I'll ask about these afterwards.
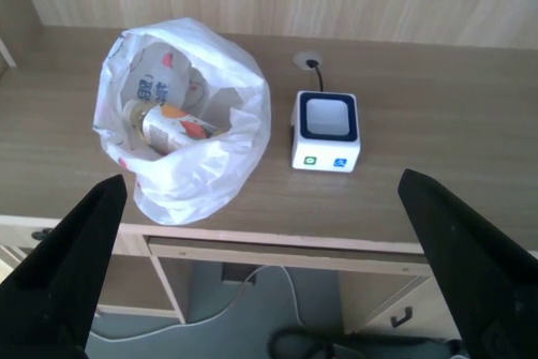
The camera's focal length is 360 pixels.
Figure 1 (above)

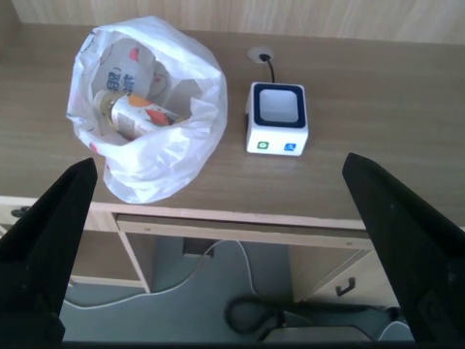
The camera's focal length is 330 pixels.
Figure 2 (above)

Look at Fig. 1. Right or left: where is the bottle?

Left

